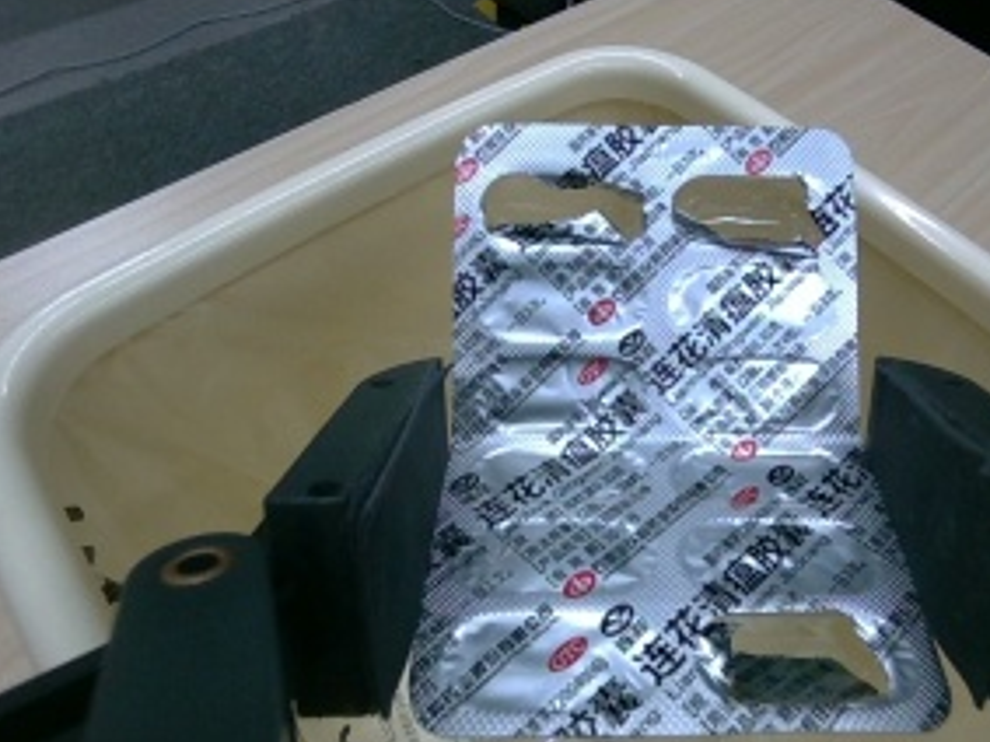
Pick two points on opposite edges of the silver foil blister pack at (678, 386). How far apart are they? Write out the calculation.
Real size ≈ 7.8 cm
Edges: (678, 127), (678, 733)
Size in the image = 733 - 127 = 606 px
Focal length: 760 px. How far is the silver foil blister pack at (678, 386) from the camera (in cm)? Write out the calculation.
Distance from the camera = focal length * real size / size in the image = 760 * 7.8 / 606 = 9.8 cm
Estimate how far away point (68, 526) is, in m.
0.106
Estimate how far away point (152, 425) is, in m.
0.142
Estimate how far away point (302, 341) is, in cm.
16.2
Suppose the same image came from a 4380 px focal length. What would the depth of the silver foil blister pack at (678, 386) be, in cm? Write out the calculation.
Distance from the camera = focal length * real size / size in the image = 4380 * 7.8 / 606 = 56.4 cm
